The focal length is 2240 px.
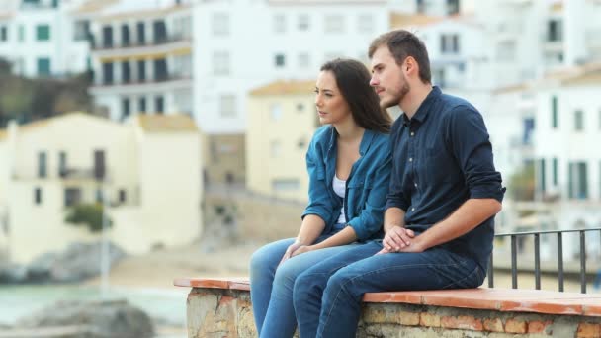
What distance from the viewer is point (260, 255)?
977cm

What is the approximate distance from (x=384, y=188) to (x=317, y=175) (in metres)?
0.35

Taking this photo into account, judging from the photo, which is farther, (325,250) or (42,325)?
(42,325)

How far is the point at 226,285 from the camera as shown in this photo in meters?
10.6

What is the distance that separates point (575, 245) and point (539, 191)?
7.10 m

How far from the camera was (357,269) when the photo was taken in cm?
896

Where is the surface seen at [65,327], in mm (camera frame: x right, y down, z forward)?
(-6332, 4279, 60412)

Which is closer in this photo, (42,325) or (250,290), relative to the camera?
(250,290)

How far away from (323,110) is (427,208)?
0.88 m

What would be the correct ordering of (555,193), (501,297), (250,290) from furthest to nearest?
(555,193) → (250,290) → (501,297)

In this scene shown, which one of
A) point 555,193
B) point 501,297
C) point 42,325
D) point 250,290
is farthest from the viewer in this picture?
point 555,193

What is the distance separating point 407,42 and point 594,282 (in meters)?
46.8

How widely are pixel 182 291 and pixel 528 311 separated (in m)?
69.6

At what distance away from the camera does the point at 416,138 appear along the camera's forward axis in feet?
30.2

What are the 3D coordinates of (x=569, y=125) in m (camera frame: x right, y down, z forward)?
(8.80, -1.44, 73.13)

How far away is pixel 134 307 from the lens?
2481 inches

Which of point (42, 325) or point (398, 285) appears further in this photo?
point (42, 325)

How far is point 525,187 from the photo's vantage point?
252 ft

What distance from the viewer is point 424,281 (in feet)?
29.4

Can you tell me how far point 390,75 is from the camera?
30.4ft

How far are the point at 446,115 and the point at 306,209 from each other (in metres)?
1.11

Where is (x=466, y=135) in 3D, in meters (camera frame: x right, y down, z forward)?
(0.66, -0.13, 8.92)

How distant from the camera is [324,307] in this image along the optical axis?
890 centimetres
